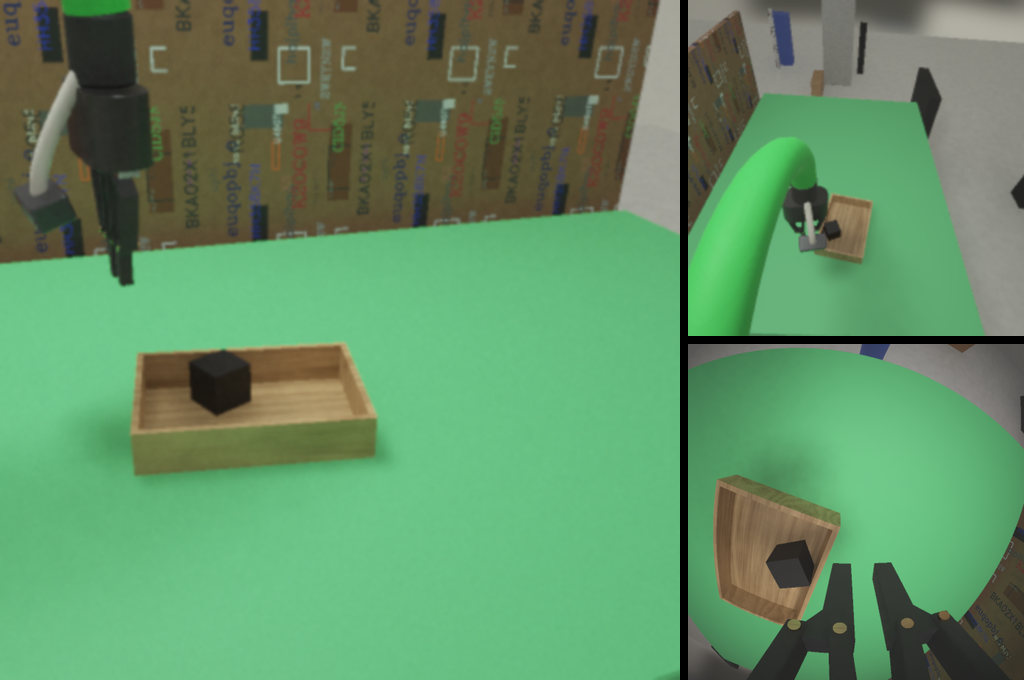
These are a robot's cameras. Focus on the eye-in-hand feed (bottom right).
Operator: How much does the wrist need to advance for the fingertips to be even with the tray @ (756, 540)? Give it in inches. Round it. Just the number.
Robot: 4
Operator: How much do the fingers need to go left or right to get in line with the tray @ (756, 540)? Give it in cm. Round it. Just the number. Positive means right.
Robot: -13
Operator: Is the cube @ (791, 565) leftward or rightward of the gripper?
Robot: left
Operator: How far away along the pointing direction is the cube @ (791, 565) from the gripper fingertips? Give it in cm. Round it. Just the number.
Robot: 7
